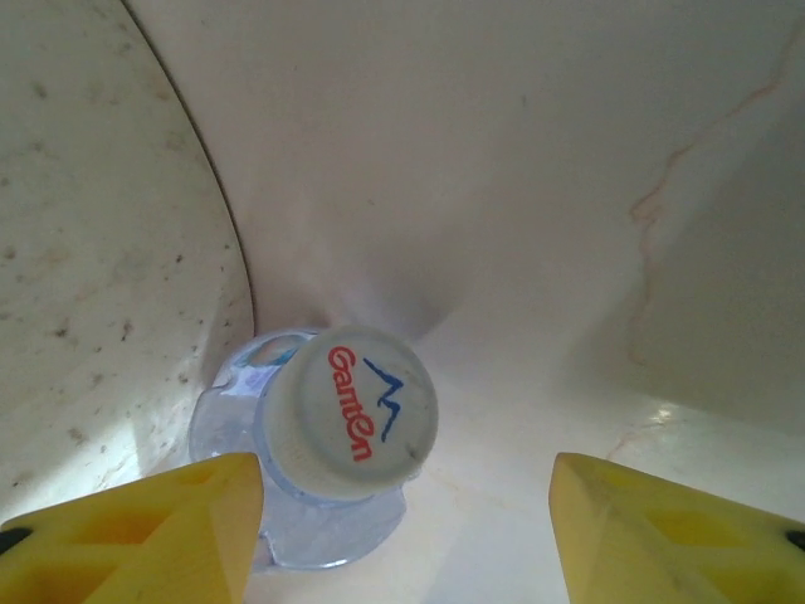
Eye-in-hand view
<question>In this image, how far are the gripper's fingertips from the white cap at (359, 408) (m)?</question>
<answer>0.018</answer>
